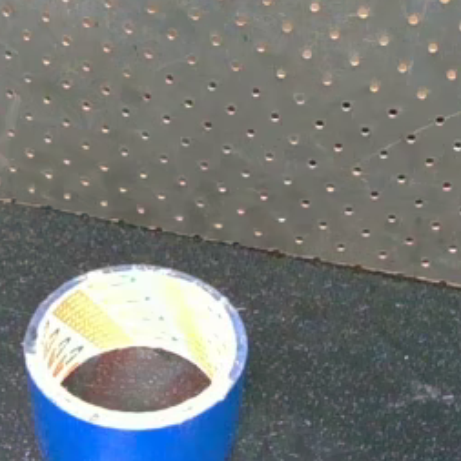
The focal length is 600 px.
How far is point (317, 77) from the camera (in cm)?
33.1
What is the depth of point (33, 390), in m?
0.23
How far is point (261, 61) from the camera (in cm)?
33.4
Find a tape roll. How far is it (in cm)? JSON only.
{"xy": [133, 440], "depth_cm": 20.8}
